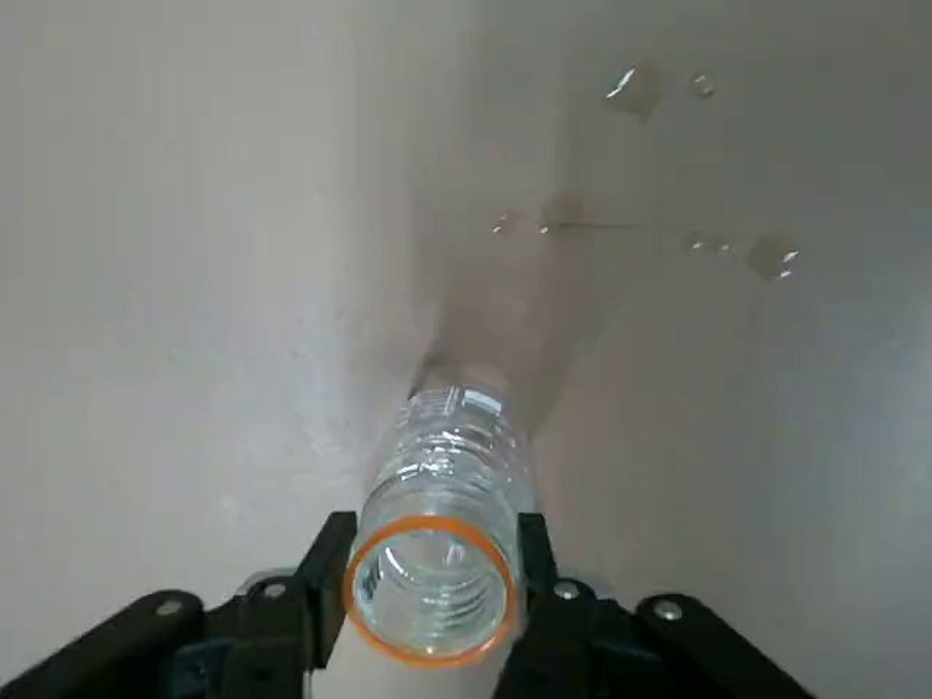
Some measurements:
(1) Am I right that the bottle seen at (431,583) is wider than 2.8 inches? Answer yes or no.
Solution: No.
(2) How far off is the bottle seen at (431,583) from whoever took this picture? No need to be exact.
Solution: Approximately 0.14 metres.
